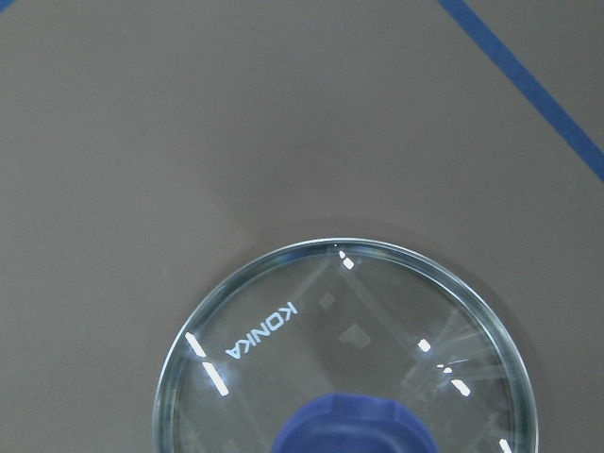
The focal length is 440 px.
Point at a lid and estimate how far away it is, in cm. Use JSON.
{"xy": [353, 340], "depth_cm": 20.4}
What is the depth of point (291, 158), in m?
0.220
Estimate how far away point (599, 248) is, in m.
0.219
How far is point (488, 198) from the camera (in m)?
0.220
